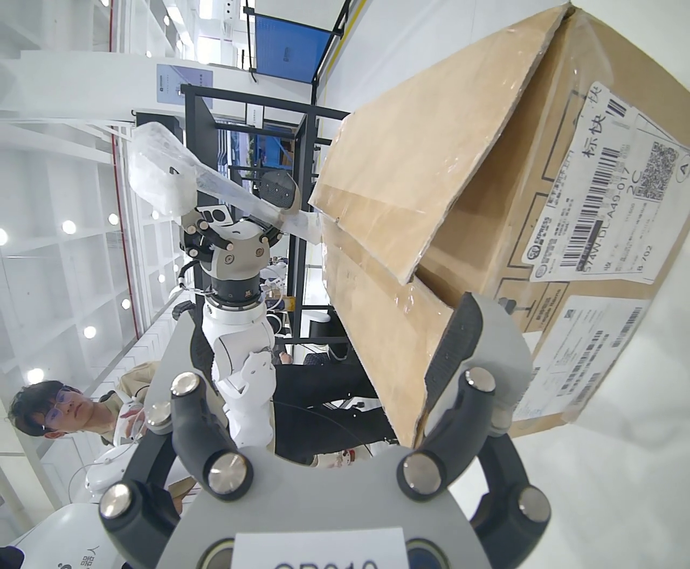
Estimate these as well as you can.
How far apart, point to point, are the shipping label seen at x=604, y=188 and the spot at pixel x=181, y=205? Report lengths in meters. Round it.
0.30 meters
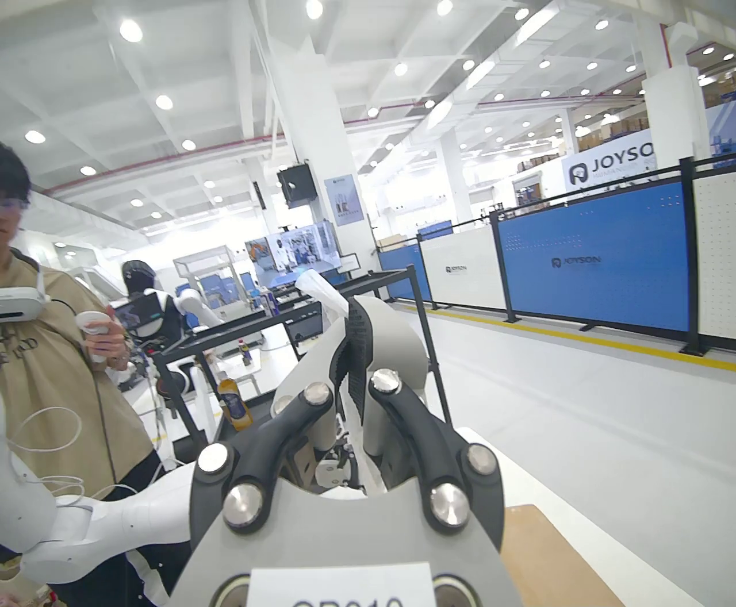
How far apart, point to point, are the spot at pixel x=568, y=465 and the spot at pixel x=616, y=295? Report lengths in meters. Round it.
1.42 meters
